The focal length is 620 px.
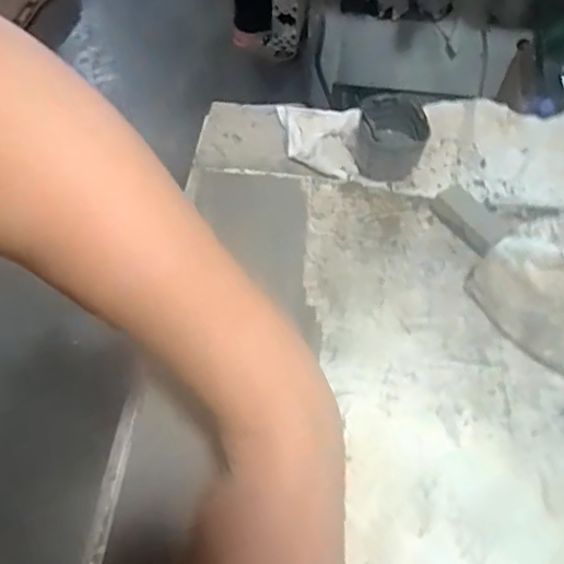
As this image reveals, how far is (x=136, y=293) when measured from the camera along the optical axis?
21.3 cm

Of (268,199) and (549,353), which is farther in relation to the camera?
(549,353)

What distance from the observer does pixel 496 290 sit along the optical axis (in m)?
0.514

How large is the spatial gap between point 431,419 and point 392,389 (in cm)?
3.5

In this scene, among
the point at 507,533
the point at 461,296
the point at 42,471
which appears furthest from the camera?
the point at 42,471

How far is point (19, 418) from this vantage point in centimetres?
130.8

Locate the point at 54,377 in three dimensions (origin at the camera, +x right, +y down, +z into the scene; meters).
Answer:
(-0.503, 0.209, 1.374)

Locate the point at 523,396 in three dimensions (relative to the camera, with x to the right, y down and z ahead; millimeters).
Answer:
(188, 88, 499)

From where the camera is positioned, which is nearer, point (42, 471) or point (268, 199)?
point (268, 199)

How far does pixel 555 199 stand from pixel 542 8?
102.6 centimetres

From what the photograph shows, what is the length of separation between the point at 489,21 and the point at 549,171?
3.265 feet

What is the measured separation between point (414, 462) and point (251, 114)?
0.418 metres

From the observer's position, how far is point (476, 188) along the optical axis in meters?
0.627

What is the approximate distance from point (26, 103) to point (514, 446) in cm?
41.2

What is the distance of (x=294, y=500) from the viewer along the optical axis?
0.212m

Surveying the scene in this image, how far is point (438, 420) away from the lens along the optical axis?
0.485 meters

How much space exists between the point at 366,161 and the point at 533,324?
21.6 cm

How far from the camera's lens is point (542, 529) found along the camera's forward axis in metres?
0.444

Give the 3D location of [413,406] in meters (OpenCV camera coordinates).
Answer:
(0.101, 0.095, 0.491)

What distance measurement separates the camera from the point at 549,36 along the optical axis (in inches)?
51.53

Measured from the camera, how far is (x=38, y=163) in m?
0.214

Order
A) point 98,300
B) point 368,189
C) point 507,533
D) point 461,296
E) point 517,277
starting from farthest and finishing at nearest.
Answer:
point 368,189 > point 461,296 > point 517,277 > point 507,533 > point 98,300

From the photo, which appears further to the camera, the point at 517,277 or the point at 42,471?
the point at 42,471
